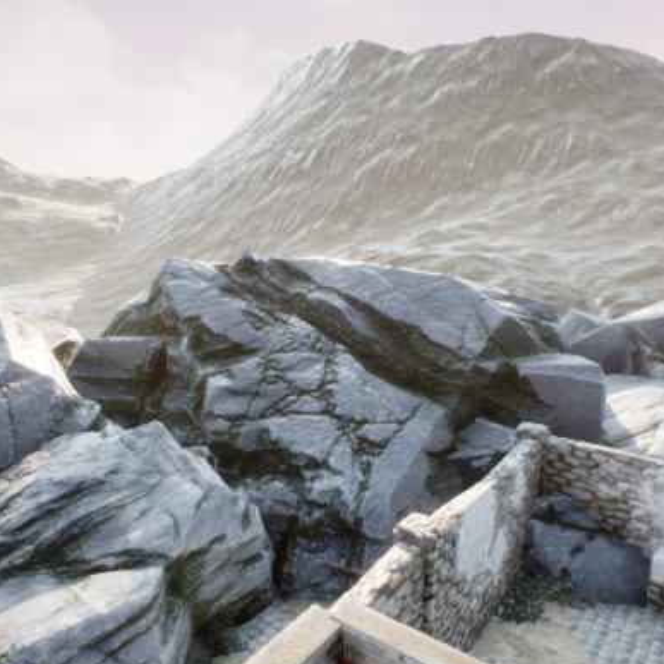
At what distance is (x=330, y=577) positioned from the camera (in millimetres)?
12137

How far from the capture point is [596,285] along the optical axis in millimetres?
40729

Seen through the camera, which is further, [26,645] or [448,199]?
[448,199]

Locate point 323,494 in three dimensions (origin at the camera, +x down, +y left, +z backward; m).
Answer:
(3.68, 0.20, -12.43)

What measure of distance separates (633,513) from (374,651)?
12598mm

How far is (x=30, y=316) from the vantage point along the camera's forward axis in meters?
73.6

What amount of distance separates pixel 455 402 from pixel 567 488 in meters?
3.59

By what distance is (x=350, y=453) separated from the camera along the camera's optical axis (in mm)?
13171

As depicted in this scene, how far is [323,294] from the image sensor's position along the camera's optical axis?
1780cm

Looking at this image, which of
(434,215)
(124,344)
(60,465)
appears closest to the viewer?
(60,465)

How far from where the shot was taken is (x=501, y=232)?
5969 cm

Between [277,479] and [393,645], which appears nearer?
[393,645]

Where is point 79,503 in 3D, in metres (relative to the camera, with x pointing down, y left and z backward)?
(3.34, 4.91, -10.64)

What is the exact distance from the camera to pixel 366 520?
12209 mm

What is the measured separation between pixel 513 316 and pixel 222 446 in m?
10.4

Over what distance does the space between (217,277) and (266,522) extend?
29.2 ft

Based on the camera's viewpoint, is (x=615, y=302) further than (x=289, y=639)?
Yes

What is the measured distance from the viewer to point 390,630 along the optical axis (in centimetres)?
243

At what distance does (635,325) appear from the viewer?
20.8 m

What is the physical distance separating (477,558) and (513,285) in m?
30.7

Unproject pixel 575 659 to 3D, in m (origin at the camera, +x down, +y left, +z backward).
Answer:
(6.20, -4.60, -10.50)

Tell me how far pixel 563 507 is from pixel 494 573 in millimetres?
2843

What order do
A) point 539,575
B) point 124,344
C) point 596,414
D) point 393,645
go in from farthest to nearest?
point 124,344
point 596,414
point 539,575
point 393,645
